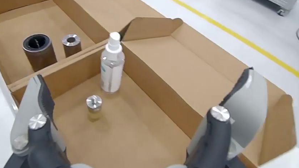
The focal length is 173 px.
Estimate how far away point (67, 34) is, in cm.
45.3
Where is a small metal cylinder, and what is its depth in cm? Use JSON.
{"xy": [72, 44], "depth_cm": 36.3}
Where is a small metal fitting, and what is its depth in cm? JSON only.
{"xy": [94, 107], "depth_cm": 28.9}
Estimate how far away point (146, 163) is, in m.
0.284
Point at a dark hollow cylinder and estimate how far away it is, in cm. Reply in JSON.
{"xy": [37, 50], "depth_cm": 30.5}
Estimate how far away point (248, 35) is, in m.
1.827
